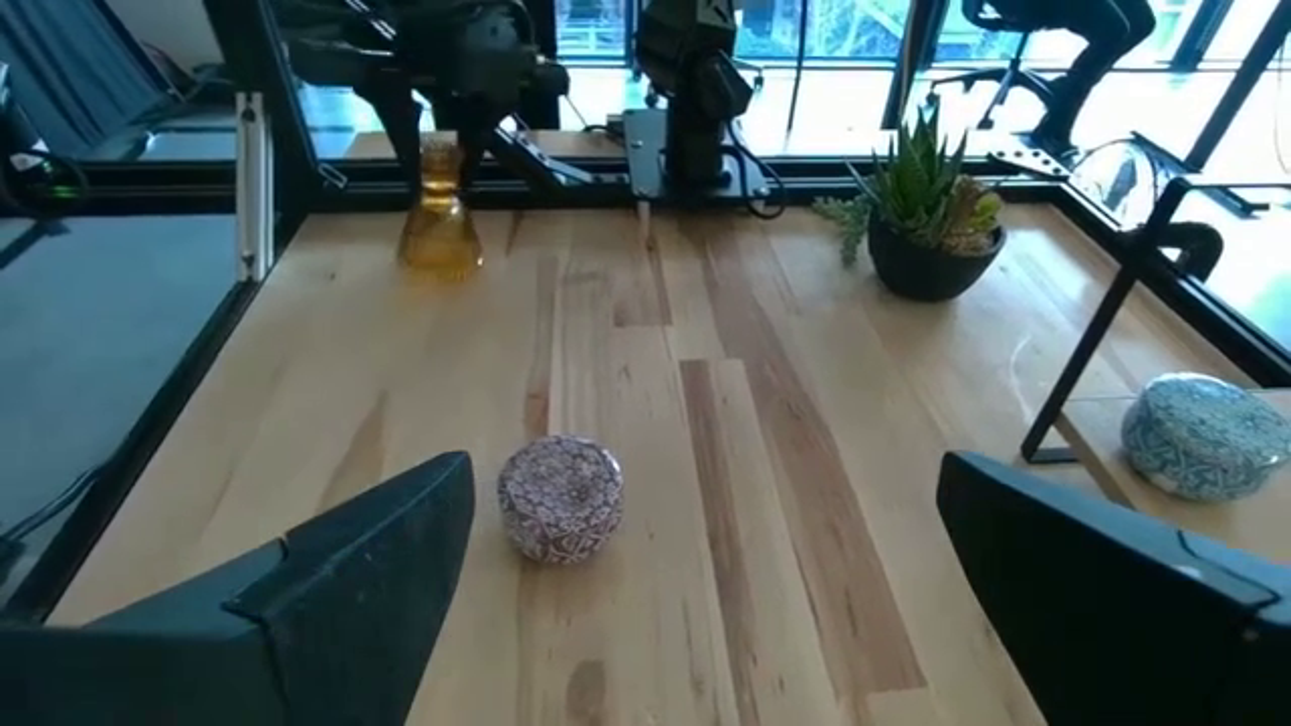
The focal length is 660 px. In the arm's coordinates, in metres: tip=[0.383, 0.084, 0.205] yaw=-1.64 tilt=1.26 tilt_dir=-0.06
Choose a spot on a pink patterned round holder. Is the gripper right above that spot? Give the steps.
Pink patterned round holder: at (561, 474)
Going straight down, the gripper lands: below the image
Gap right in the image ≈ -0.063 m
Gap up in the image ≈ 0.150 m
Image right, in the arm's axes = (cos(yaw), sin(yaw)) = (cos(-1.64), sin(-1.64)) = (-0.069, -0.998)
Image up, in the arm's axes = (-sin(yaw), cos(yaw)) = (0.998, -0.069)
Move = gap right * image right + gap up * image up = -0.063 * (-0.069, -0.998) + 0.150 * (0.998, -0.069) = (0.154, 0.053) m
Goal = tip + move = (0.383, 0.084) + (0.154, 0.053) = (0.537, 0.137) m
Distance to move = sqrt(0.154^2 + 0.053^2) = 0.163 m
Lined up (within 0.02 m)? 0.163 >= 0.02, so no
